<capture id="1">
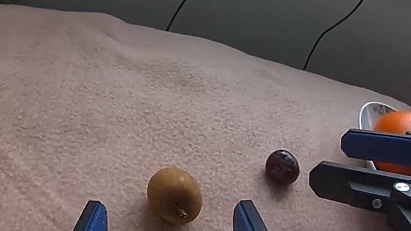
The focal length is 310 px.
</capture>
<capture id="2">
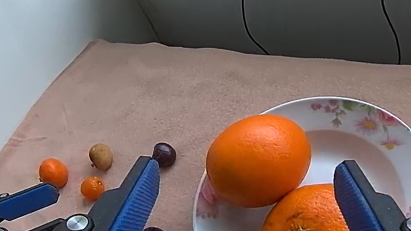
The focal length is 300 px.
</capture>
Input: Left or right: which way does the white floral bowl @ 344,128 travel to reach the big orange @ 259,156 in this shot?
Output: left
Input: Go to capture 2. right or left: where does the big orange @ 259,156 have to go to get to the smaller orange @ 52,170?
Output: left
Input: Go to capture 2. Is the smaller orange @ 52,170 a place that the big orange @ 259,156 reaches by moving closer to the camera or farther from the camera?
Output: farther
